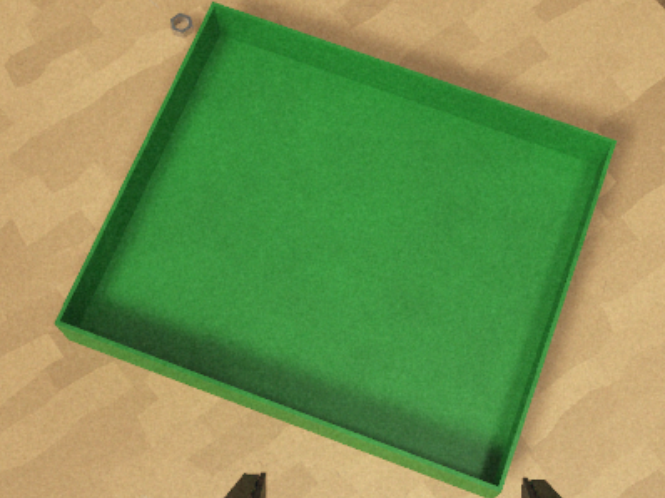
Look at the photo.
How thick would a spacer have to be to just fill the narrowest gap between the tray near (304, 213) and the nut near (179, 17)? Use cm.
1.1 centimetres
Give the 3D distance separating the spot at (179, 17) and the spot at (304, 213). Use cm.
11.5 centimetres
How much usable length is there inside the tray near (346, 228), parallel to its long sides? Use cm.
18.7 centimetres
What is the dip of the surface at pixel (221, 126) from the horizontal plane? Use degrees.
0°
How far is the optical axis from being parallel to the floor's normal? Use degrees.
21°
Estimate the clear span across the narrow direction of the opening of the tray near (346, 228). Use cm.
15.8 centimetres
